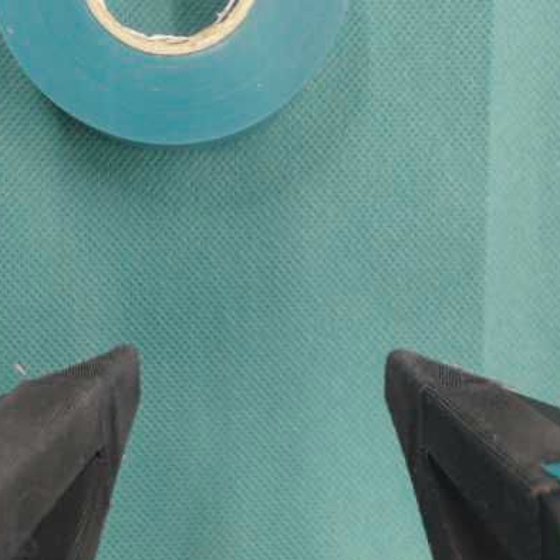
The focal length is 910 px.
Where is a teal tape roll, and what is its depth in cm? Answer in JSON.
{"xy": [195, 91], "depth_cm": 17.6}
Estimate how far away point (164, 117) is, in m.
0.176
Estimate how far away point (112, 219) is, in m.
0.196
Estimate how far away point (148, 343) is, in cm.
19.9
